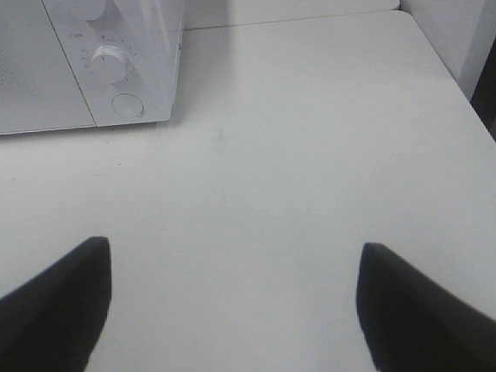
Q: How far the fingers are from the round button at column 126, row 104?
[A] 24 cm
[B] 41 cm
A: B
